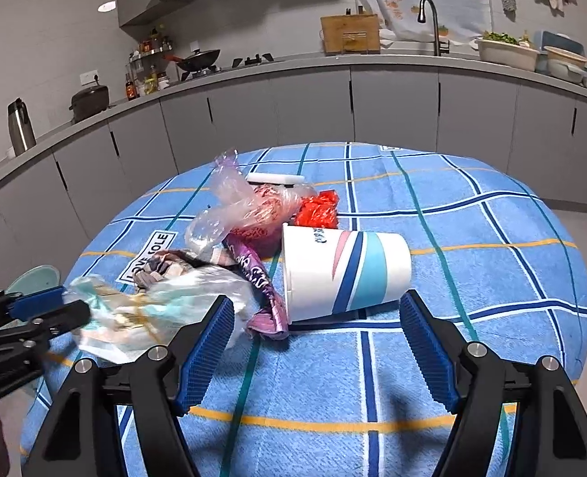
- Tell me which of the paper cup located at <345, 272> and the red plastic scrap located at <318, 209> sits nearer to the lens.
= paper cup
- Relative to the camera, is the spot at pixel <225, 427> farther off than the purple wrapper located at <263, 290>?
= No
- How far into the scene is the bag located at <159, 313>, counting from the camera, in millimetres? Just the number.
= 150
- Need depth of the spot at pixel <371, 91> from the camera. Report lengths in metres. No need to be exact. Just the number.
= 1.17
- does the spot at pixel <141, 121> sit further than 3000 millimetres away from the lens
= No
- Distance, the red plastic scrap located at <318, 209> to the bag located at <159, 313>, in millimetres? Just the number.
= 168
